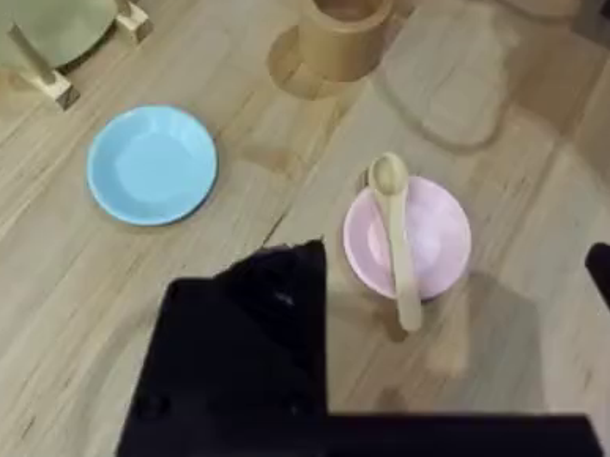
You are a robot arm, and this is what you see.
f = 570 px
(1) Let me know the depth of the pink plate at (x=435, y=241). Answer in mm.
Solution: 357 millimetres.
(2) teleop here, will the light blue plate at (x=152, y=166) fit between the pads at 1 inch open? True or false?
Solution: False.
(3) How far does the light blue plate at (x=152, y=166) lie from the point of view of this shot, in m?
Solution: 0.363 metres.
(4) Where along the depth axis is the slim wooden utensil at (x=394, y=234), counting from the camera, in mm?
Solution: 347 millimetres.
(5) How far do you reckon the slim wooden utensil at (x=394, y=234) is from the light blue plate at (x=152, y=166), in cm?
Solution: 15.8 centimetres.
